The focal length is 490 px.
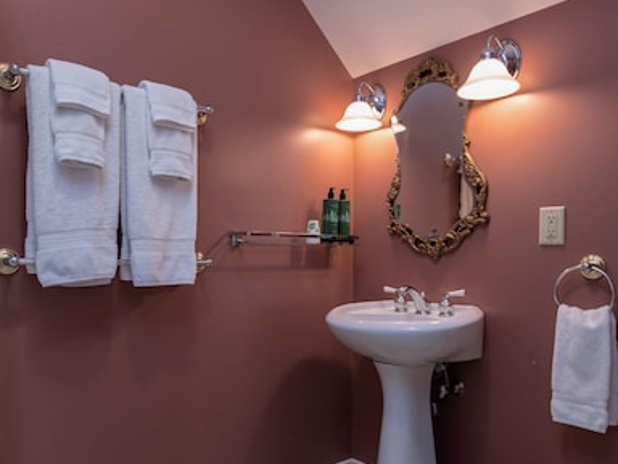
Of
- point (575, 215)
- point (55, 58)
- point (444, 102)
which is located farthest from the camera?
point (444, 102)

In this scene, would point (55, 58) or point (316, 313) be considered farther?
point (316, 313)

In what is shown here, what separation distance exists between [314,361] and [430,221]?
0.74 meters

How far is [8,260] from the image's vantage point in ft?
4.04

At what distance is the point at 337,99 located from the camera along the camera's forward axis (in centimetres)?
222

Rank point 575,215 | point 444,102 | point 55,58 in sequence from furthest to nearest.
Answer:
1. point 444,102
2. point 575,215
3. point 55,58

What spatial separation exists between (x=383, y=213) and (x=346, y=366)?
70 cm

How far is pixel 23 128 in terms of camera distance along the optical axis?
1.29 m

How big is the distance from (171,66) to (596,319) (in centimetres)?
152

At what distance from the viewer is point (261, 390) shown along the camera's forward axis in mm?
1867

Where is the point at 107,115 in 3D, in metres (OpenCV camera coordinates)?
(-0.56, -0.32, 1.33)

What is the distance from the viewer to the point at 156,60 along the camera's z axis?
63.0 inches

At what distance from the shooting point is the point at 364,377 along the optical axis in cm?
216

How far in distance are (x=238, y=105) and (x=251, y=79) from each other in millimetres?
127

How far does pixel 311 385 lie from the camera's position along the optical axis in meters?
2.05

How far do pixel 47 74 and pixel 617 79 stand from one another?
5.29 ft

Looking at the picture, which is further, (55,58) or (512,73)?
(512,73)

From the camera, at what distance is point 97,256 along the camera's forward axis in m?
1.29

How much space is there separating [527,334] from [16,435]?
1.60 meters

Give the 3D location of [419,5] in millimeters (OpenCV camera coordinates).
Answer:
(395, -826, 1903)

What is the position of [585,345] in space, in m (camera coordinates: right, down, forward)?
(0.79, 0.33, 1.51)

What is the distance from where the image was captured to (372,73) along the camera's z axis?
2.21 meters
